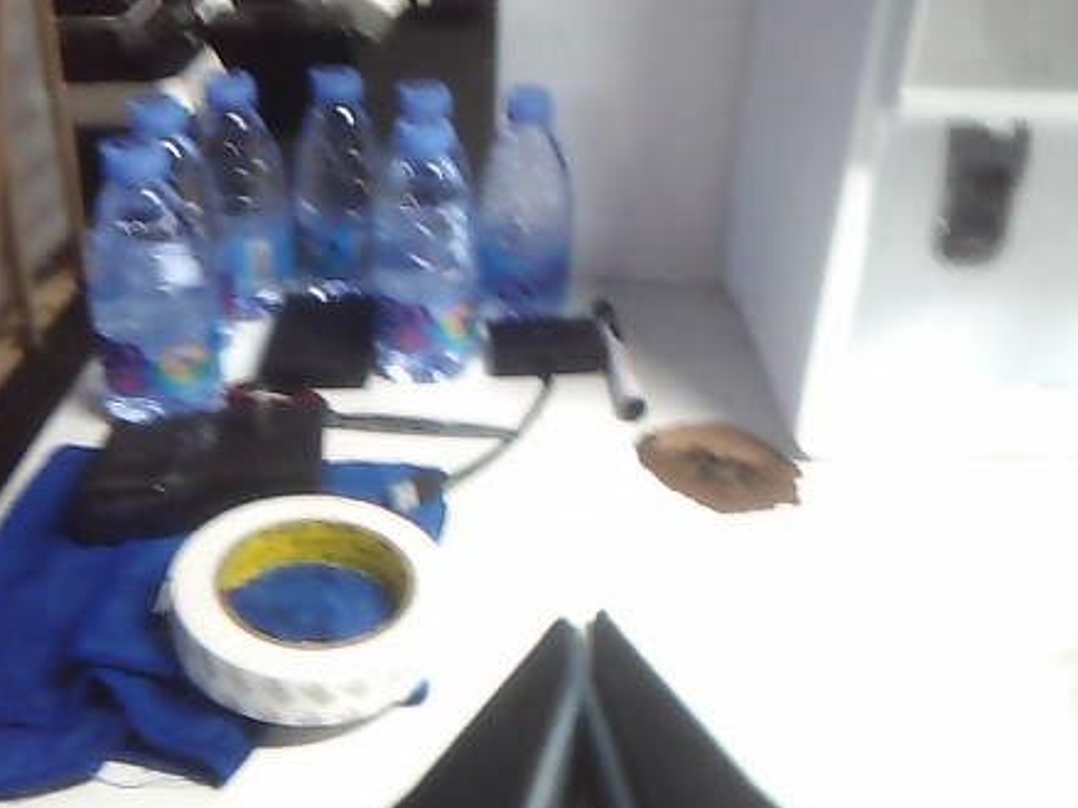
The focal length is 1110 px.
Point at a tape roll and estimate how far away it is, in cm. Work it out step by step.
Location: (288, 681)
Endpoints: (170, 611), (430, 611)
Span in the image = 430 − 170 = 260 px
Real span ≈ 10.7 cm
Distance = focal length × real span ÷ span in the image = 1110 × 10.7 ÷ 260 = 45.7 cm
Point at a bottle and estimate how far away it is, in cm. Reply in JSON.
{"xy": [151, 288], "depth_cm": 63.0}
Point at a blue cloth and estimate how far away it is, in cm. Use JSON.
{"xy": [47, 679], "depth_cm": 47.8}
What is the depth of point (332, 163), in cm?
76.6
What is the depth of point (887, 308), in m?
0.649
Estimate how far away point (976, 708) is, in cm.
50.1
